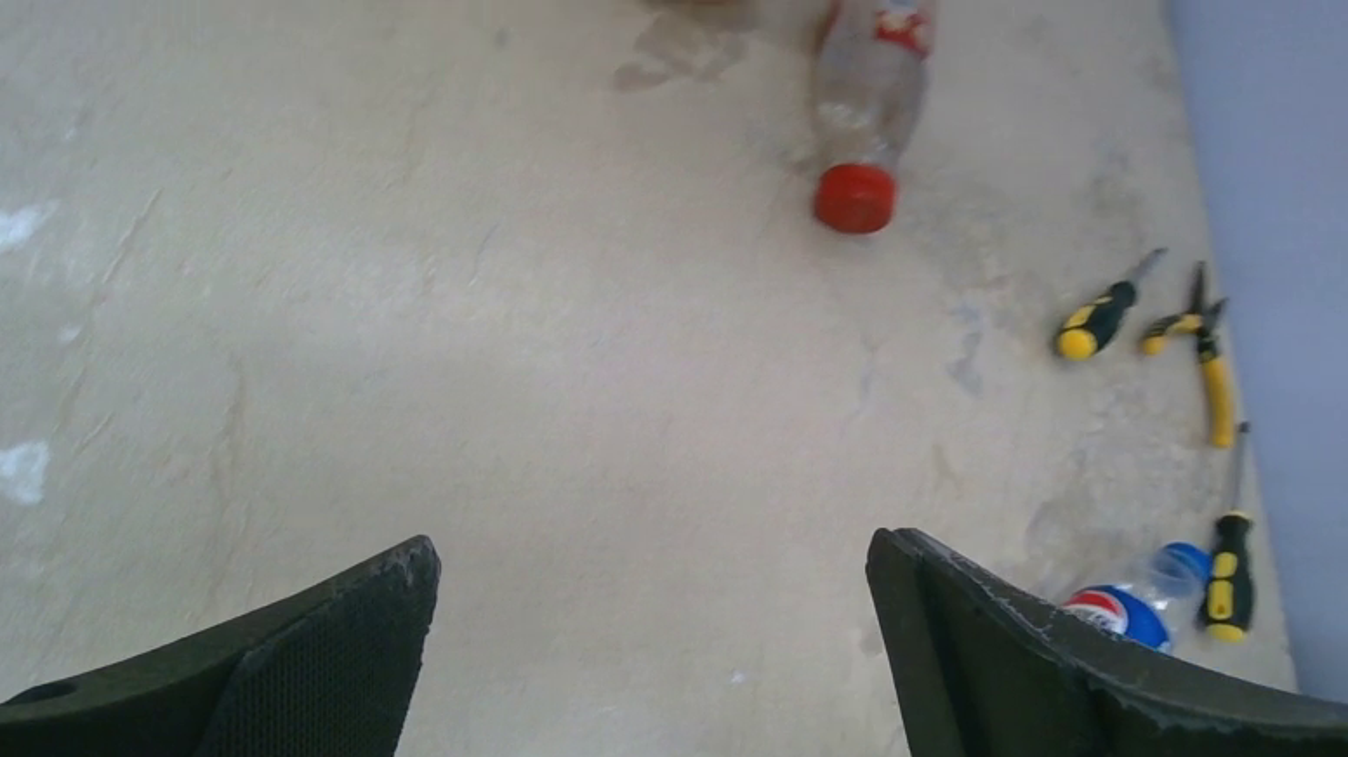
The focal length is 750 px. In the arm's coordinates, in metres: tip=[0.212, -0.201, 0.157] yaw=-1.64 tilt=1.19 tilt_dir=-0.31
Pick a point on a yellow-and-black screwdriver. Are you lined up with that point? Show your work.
Yellow-and-black screwdriver: pixel (1086, 334)
Where the gripper would land if it went straight down: (472, 588)
Error right in the image: about 0.357 m
Error up in the image: about 0.168 m
Image right, in the arm's axes = (cos(yaw), sin(yaw)) = (cos(-1.64), sin(-1.64)) = (-0.069, -0.998)
Image up, in the arm's axes = (-sin(yaw), cos(yaw)) = (0.998, -0.069)
Move = error right * image right + error up * image up = 0.357 * (-0.069, -0.998) + 0.168 * (0.998, -0.069) = (0.143, -0.368) m
Goal = tip + move = (0.212, -0.201) + (0.143, -0.368) = (0.355, -0.569) m
Length of the move = sqrt(0.143^2 + (-0.368)^2) = 0.395 m
Lined up (within 0.02 m)? 0.395 >= 0.02, so no
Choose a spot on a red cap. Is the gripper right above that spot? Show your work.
Red cap: pixel (855, 186)
Where the gripper would land if it went straight down: (472, 588)
Error right in the image: about 0.160 m
Error up in the image: about 0.200 m
Image right, in the arm's axes = (cos(yaw), sin(yaw)) = (cos(-1.64), sin(-1.64)) = (-0.069, -0.998)
Image up, in the arm's axes = (-sin(yaw), cos(yaw)) = (0.998, -0.069)
Move = error right * image right + error up * image up = 0.160 * (-0.069, -0.998) + 0.200 * (0.998, -0.069) = (0.189, -0.173) m
Goal = tip + move = (0.212, -0.201) + (0.189, -0.173) = (0.401, -0.374) m
Length of the move = sqrt(0.189^2 + (-0.173)^2) = 0.256 m
Lined up (within 0.02 m)? 0.256 >= 0.02, so no
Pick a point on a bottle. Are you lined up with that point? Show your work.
Bottle: pixel (876, 42)
Where the gripper would land if it went straight down: (472, 588)
Error right in the image: about 0.162 m
Error up in the image: about 0.276 m
Image right, in the arm's axes = (cos(yaw), sin(yaw)) = (cos(-1.64), sin(-1.64)) = (-0.069, -0.998)
Image up, in the arm's axes = (-sin(yaw), cos(yaw)) = (0.998, -0.069)
Move = error right * image right + error up * image up = 0.162 * (-0.069, -0.998) + 0.276 * (0.998, -0.069) = (0.264, -0.181) m
Goal = tip + move = (0.212, -0.201) + (0.264, -0.181) = (0.476, -0.382) m
Length of the move = sqrt(0.264^2 + (-0.181)^2) = 0.320 m
Lined up (within 0.02 m)? 0.320 >= 0.02, so no
